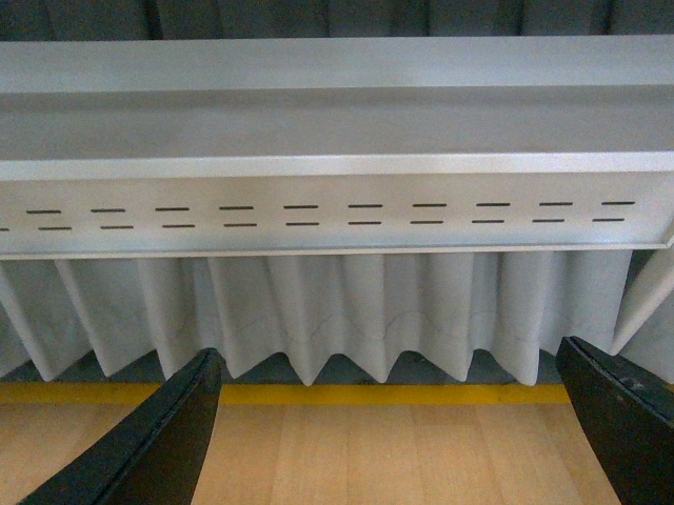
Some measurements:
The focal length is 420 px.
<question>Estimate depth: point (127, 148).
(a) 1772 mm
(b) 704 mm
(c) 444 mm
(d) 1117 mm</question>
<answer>(c) 444 mm</answer>
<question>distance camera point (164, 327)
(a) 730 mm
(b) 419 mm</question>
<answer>(a) 730 mm</answer>
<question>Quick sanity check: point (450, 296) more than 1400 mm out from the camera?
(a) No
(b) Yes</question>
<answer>(a) No</answer>
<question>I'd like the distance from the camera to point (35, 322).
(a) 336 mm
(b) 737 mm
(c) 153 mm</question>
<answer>(b) 737 mm</answer>
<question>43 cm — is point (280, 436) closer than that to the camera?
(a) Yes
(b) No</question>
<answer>(b) No</answer>
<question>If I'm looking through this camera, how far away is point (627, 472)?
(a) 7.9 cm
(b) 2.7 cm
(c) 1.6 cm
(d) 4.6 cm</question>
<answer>(a) 7.9 cm</answer>
